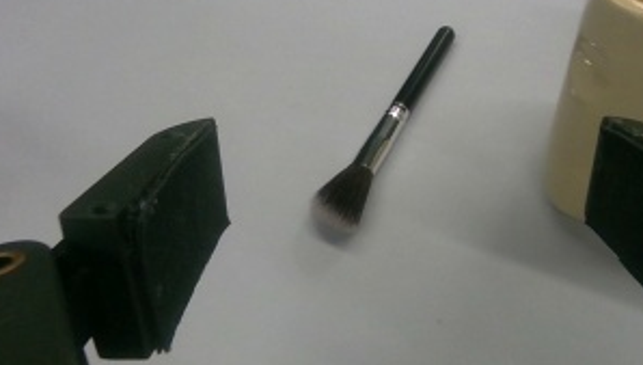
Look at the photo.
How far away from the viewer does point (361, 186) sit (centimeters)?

22.5

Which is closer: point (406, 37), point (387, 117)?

point (387, 117)

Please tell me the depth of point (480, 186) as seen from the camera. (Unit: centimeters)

22.2

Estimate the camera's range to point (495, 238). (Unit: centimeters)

20.5

